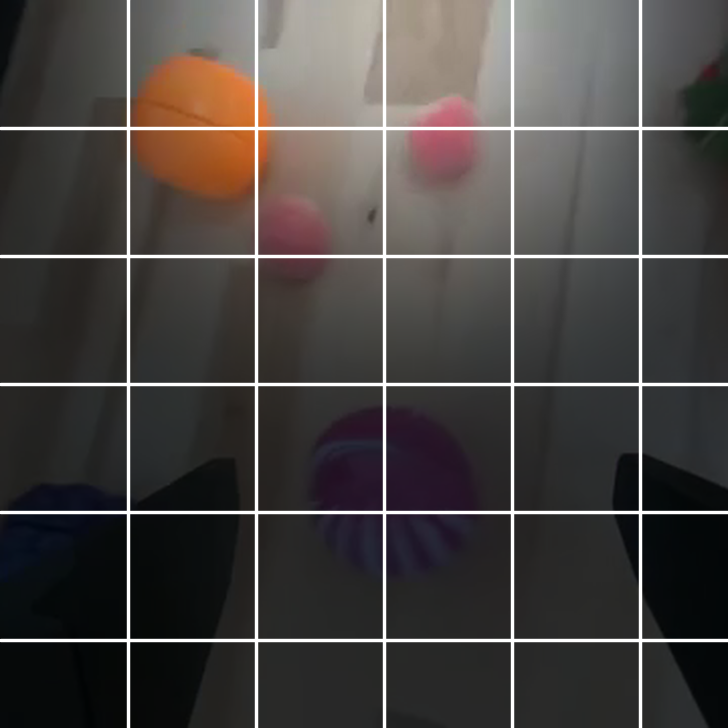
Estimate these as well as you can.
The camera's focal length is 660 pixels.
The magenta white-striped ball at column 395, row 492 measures 0.05 m across.
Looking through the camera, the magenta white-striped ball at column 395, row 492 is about 0.19 m away.
